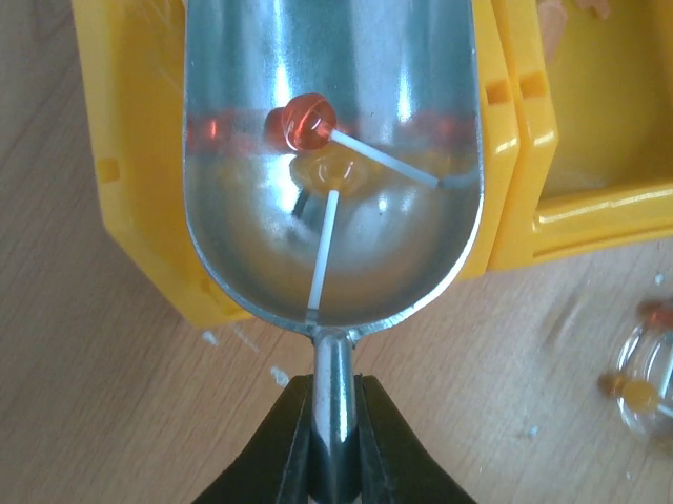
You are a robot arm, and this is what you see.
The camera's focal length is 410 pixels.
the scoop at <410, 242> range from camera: 101 millimeters
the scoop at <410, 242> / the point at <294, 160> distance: 38 millimeters
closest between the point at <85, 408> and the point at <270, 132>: the point at <270, 132>
